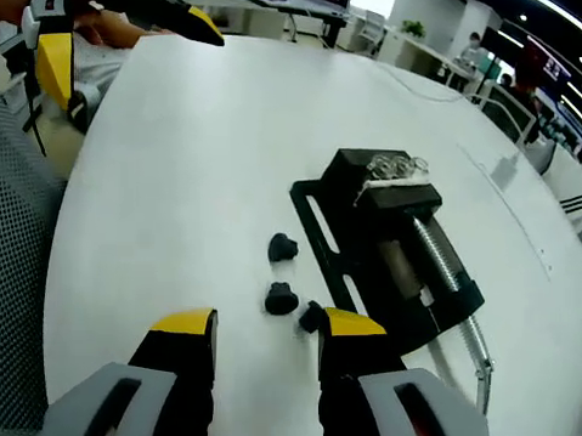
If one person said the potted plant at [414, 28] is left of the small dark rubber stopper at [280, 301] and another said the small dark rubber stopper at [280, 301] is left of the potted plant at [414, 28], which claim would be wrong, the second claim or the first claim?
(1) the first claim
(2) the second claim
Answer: (1)
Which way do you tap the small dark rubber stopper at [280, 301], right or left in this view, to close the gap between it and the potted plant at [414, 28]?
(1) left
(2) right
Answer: (2)
